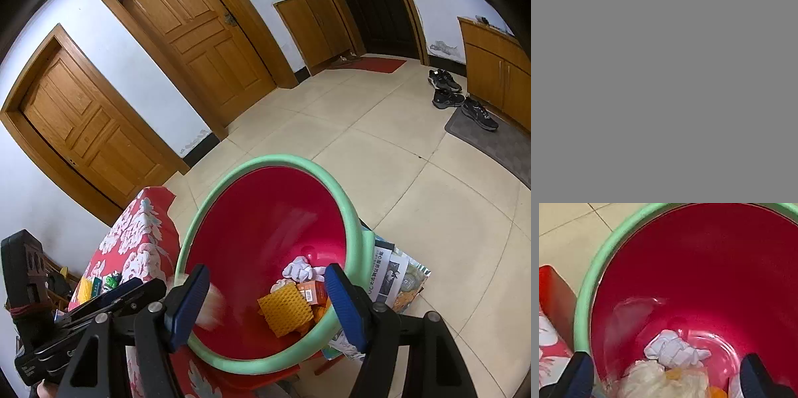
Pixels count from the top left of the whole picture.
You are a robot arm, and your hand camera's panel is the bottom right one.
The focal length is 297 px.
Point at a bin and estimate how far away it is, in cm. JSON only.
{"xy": [625, 232], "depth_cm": 23.1}
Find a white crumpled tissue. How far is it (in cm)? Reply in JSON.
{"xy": [674, 350], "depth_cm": 40.2}
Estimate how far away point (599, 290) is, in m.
0.218
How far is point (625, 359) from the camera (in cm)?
38.8
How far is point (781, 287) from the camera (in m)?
0.319
